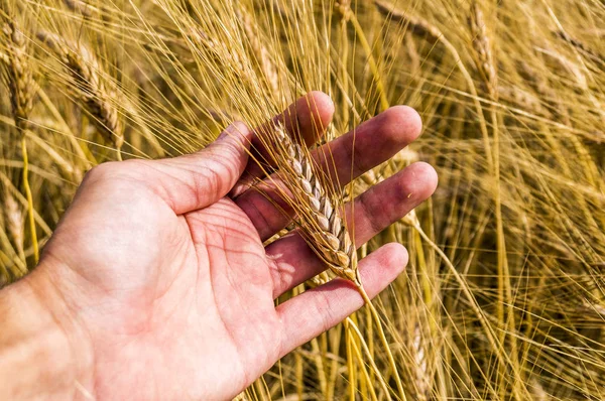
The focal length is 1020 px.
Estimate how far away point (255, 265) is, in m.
0.443
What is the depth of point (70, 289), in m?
0.400
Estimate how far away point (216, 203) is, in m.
0.453
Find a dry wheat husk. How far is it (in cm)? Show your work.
Pixel: (320, 212)
Opposite edges: (279, 125), (352, 280)
Size in the image = √((352 - 279)² + (280 - 125)²) = 171 px
Real size ≈ 7.0 cm
Distance from the camera = focal length × real size / size in the image = 1020 × 7.0 / 171 = 41.8 cm
